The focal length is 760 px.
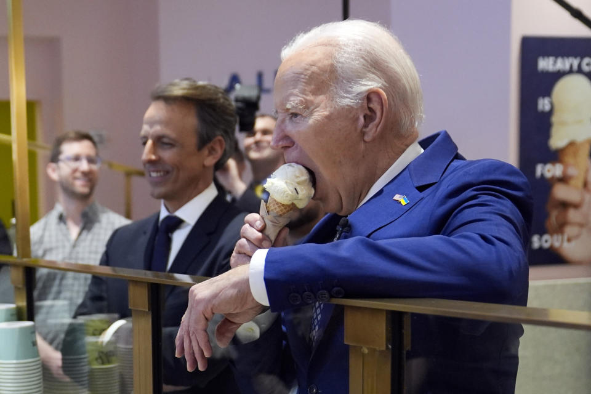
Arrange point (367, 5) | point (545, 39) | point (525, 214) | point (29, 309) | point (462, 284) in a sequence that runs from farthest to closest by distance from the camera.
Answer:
point (367, 5)
point (545, 39)
point (29, 309)
point (525, 214)
point (462, 284)

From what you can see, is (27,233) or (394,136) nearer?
(394,136)

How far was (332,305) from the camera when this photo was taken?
1176 mm

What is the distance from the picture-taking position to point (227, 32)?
5.36 meters

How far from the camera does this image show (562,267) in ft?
12.4

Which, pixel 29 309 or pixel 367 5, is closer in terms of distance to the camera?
pixel 29 309

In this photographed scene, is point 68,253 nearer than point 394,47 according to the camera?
No

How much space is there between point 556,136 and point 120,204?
368 cm

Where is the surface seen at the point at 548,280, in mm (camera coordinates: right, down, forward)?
(1250, 412, 3752)

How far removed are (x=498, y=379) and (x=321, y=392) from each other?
1.12ft

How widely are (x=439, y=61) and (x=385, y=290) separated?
2.84 metres

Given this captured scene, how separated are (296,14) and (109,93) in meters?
1.95

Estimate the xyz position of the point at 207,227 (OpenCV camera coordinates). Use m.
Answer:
(-0.26, 0.09, 2.29)

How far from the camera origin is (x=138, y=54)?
6.16 meters

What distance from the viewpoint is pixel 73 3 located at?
6.11 meters

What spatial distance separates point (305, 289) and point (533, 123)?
9.20 feet

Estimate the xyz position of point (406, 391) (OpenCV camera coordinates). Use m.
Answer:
(0.16, 0.28, 1.09)

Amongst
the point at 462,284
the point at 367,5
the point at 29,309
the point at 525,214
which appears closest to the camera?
the point at 462,284

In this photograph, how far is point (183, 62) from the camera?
555cm

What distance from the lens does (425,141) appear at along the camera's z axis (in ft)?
5.33

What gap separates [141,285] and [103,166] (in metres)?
4.71

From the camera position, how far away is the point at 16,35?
2102mm

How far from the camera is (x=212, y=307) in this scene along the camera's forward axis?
122 cm
